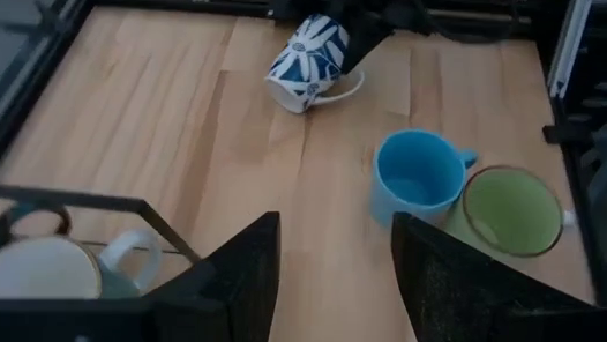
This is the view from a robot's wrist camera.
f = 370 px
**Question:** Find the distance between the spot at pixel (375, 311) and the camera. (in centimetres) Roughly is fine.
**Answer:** About 39 cm

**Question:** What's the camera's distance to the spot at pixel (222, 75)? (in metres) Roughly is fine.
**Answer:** About 0.55 m

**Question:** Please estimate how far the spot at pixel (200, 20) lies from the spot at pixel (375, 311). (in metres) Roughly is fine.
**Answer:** About 0.51 m

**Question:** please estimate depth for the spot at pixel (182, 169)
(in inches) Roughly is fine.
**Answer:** About 19 in

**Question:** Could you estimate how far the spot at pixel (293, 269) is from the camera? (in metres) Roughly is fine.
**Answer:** About 0.41 m

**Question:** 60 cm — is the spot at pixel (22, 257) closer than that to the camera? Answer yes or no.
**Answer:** Yes

